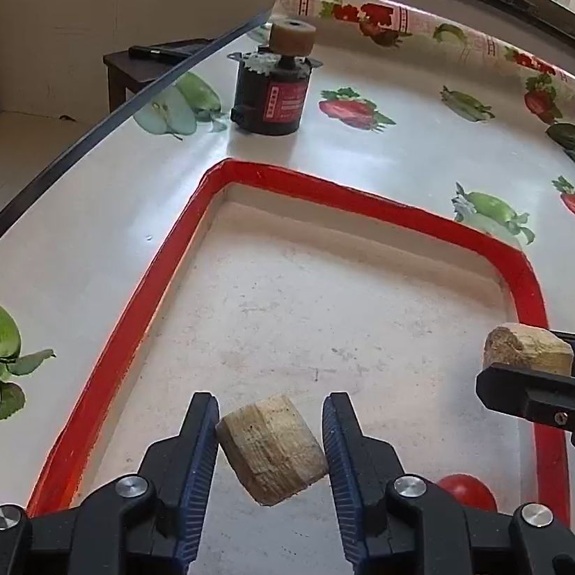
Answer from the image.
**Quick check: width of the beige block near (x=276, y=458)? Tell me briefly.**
About 2.2 cm.

